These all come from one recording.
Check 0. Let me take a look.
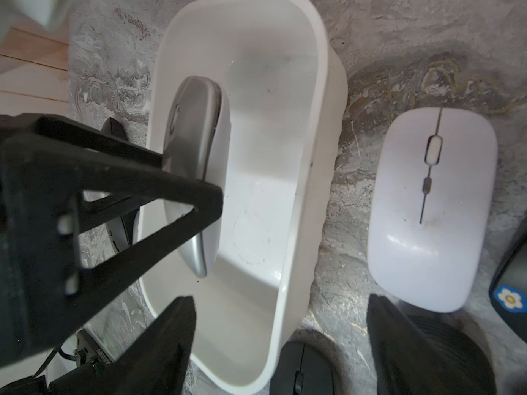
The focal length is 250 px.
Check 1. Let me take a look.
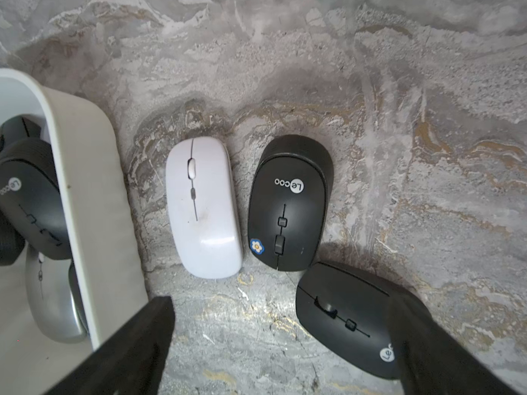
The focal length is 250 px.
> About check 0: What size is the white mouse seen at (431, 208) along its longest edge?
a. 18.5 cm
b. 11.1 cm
b
